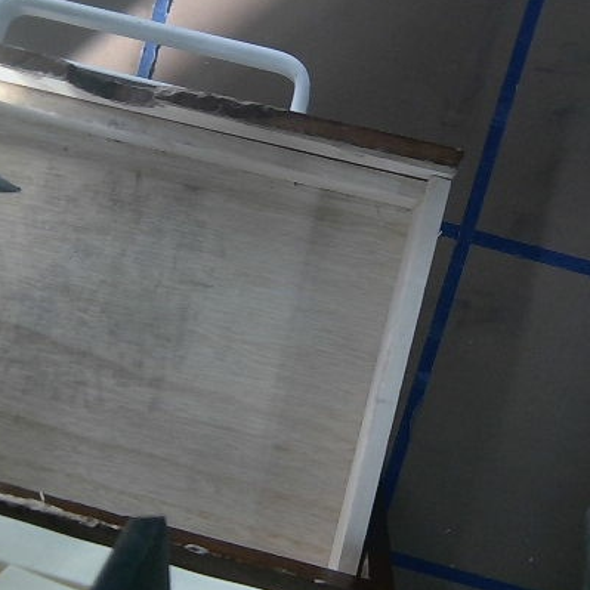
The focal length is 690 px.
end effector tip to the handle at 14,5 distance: 11.9 in.
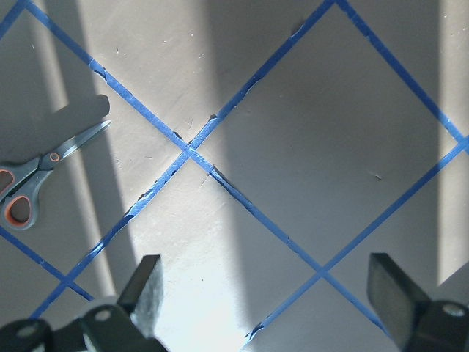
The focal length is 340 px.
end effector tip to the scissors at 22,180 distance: 13.9 in.
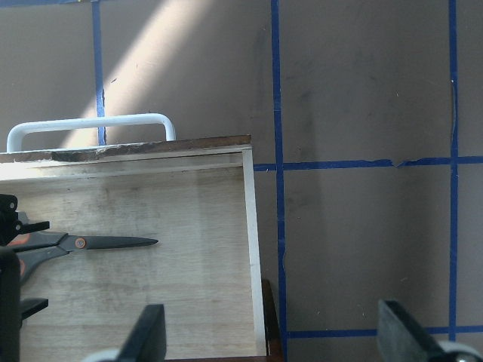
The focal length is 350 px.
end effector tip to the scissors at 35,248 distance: 11.9 in.
